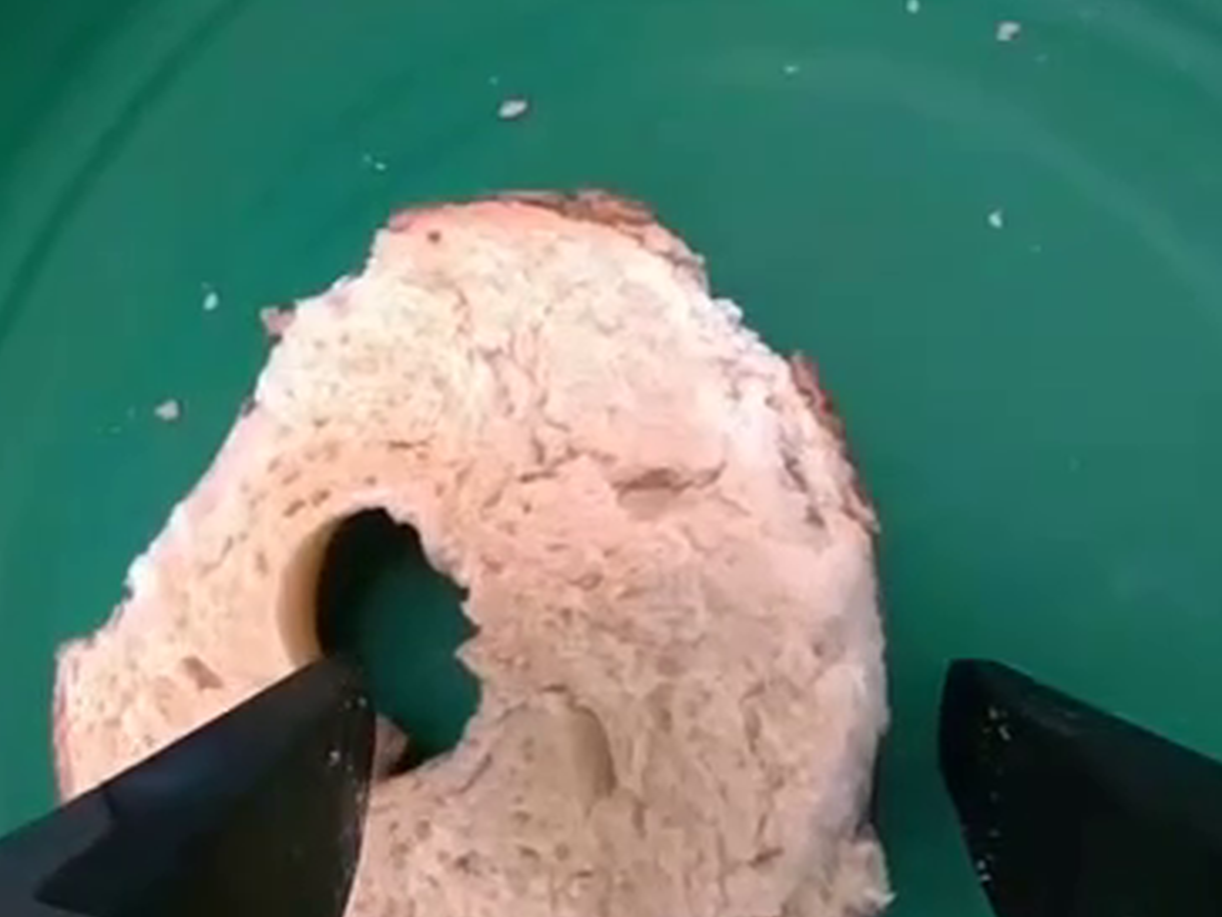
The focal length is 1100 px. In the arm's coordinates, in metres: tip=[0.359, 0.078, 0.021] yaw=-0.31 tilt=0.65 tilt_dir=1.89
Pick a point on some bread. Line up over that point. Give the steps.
Bread: at (552, 680)
Where the gripper would land: (671, 708)
Offset right in the picture ≈ -0.006 m
Offset up in the picture ≈ 0.002 m
Picture right, in the arm's axes = (cos(yaw), sin(yaw)) = (cos(-0.31), sin(-0.31)) = (0.952, -0.305)
Picture up, in the arm's axes = (-sin(yaw), cos(yaw)) = (0.305, 0.952)
Move = offset right · picture right + offset up · picture up = -0.006 · (0.952, -0.305) + 0.002 · (0.305, 0.952) = (-0.005, 0.004) m
Goal = tip + move = (0.359, 0.078) + (-0.005, 0.004) = (0.354, 0.082) m
Length of the move = √((-0.005)² + 0.004²) = 0.006 m
Lined up to begin with (within 0.02 m)? 0.006 < 0.02, so yes
